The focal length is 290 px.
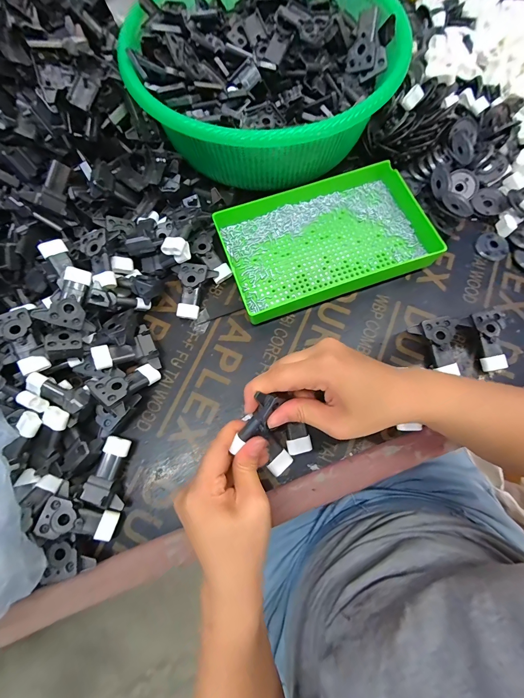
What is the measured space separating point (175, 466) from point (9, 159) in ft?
1.265

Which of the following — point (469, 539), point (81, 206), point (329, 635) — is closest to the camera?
point (329, 635)

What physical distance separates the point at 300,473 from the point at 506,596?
0.173 metres

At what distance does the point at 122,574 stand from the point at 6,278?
35.2 centimetres

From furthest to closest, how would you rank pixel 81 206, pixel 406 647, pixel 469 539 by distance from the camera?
1. pixel 81 206
2. pixel 469 539
3. pixel 406 647

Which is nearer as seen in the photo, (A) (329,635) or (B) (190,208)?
(A) (329,635)

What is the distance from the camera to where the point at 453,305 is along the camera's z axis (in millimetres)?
364

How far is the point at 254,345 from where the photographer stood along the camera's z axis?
0.353m

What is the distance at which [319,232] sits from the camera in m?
0.379

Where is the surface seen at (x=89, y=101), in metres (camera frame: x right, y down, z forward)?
(-0.194, -0.279, 0.330)

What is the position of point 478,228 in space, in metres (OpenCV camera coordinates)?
(0.294, -0.164, 0.398)

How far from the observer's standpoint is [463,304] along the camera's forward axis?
0.364 meters

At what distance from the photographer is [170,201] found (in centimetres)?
38.1

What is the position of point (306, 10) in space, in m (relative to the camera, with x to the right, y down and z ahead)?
(0.051, -0.389, 0.337)

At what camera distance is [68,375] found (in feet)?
1.112

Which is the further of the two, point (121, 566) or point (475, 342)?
point (475, 342)

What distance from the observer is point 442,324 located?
325 mm

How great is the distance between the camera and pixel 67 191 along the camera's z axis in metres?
0.368

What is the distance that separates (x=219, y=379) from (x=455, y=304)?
0.304 meters

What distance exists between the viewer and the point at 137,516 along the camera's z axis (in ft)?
0.987

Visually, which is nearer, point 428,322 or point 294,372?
point 294,372

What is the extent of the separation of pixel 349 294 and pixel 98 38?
16.69 inches

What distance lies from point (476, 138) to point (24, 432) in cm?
65.3
